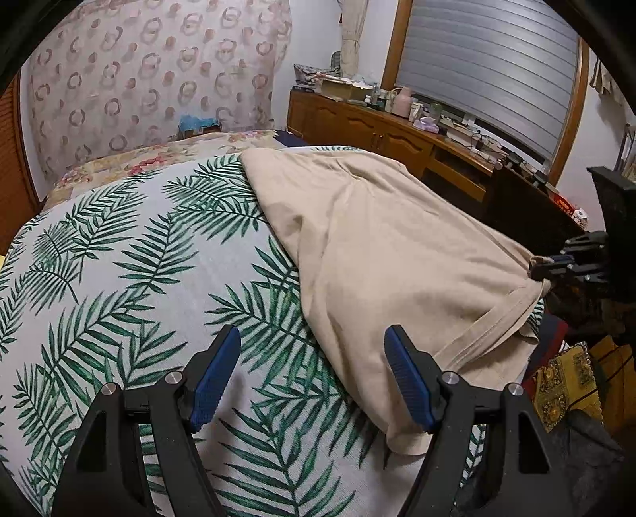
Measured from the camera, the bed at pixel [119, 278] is 15.4 centimetres away.
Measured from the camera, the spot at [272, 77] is 162.0 centimetres away.
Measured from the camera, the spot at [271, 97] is 175.5 centimetres away.
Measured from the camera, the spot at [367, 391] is 11.2 centimetres away.
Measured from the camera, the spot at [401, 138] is 125.9 centimetres away.
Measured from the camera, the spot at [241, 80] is 151.8 centimetres away.
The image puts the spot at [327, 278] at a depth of 16.6 centimetres.
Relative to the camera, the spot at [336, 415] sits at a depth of 12.1 centimetres.
